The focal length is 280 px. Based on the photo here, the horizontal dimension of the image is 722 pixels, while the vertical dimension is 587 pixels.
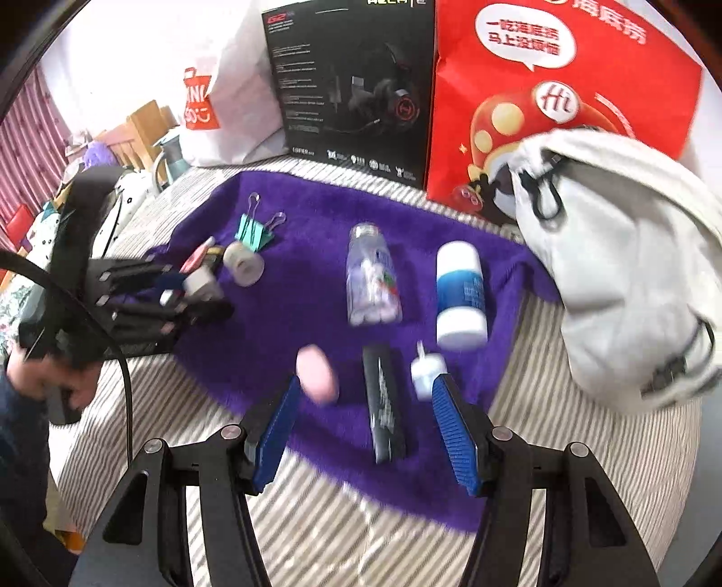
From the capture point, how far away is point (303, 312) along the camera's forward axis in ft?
0.727

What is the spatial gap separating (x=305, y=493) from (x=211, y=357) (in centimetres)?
13.2

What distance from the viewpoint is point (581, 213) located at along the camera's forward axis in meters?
0.123

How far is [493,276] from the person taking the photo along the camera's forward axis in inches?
8.19

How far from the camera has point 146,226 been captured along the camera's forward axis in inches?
12.91

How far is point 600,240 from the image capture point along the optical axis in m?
0.120

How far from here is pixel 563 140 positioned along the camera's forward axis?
0.370ft

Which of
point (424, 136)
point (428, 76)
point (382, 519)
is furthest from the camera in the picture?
point (424, 136)

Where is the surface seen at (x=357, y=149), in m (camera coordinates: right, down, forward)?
(-0.011, -0.191, 0.298)

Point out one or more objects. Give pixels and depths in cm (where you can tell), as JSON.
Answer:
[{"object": "pink egg-shaped balm", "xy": [315, 372], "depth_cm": 16.0}, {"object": "clear candy bottle", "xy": [374, 281]}, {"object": "black tube", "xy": [384, 401], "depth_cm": 17.1}, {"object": "blue-and-white bottle", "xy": [460, 294], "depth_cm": 18.3}, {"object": "small white plug", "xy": [427, 368], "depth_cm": 16.9}]

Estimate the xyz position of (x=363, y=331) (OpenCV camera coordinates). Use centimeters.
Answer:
(-0.2, 1.9, 20.9)

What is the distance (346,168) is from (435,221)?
6.95 inches

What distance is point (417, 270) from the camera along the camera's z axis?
23.3 centimetres

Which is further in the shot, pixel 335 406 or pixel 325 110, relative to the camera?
pixel 325 110

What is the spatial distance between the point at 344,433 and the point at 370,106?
0.307 meters

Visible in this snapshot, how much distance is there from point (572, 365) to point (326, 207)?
0.884 feet

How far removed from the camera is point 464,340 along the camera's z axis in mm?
177

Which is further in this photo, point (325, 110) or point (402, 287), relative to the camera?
point (325, 110)
